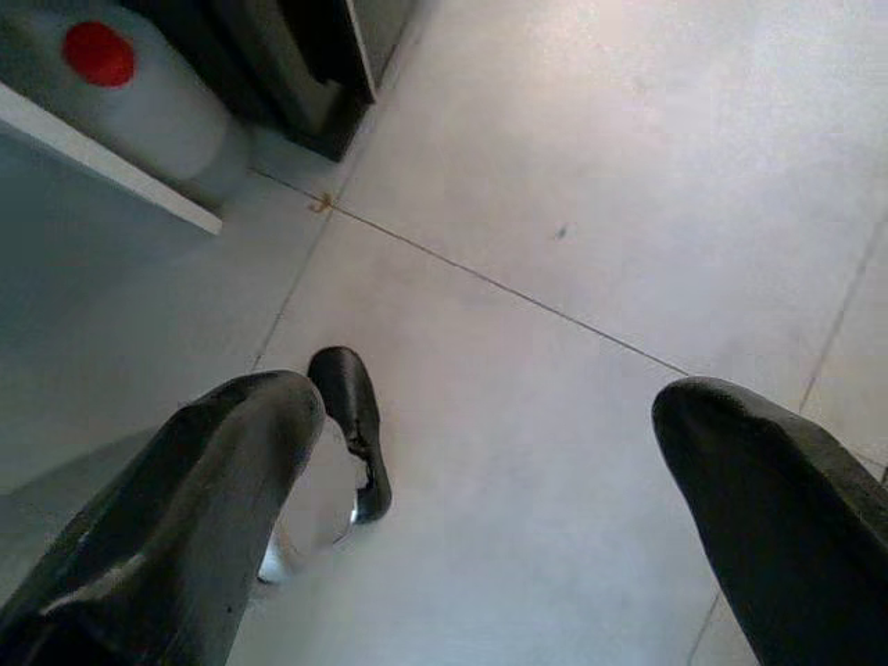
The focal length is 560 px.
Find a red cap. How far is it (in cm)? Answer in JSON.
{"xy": [97, 52], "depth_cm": 39.7}
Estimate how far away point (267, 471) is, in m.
0.08
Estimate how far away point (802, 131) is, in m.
0.65
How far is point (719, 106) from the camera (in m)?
0.65
